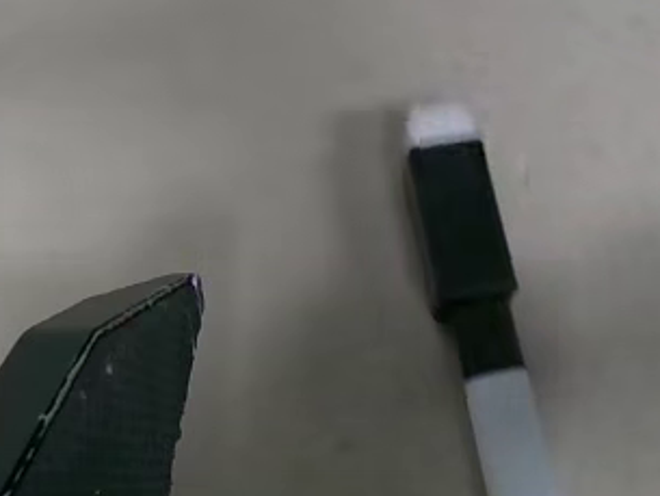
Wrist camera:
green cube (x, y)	not in the image
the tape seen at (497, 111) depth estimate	no tape in this image
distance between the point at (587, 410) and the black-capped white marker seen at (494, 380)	15 millimeters
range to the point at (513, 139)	137 millimeters
